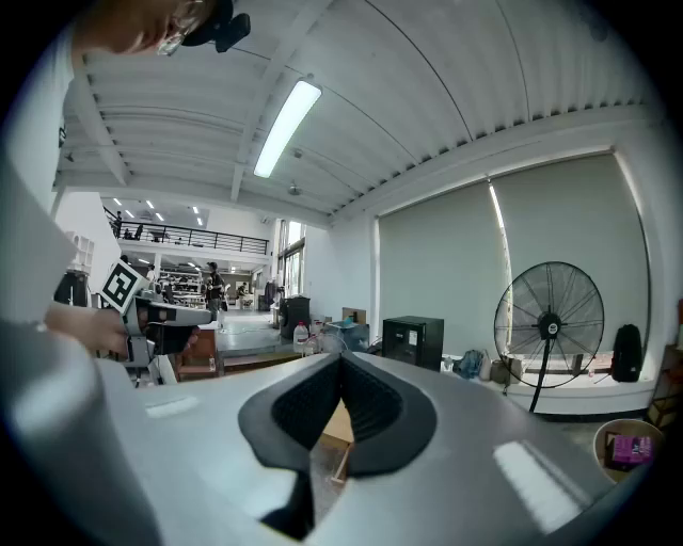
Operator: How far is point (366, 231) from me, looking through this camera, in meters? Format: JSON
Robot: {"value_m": 2.65}
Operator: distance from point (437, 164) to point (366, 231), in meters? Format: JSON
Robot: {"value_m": 1.45}
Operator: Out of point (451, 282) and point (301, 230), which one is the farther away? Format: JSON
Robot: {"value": "point (301, 230)"}
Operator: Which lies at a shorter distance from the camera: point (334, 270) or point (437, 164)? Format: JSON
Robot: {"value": "point (437, 164)"}
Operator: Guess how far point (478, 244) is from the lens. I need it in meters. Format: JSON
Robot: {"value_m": 1.46}
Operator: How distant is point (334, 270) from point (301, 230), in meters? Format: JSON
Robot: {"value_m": 2.80}
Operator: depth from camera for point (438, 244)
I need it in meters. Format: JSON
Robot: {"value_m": 1.86}
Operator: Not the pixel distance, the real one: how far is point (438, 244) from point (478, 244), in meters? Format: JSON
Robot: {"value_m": 0.50}
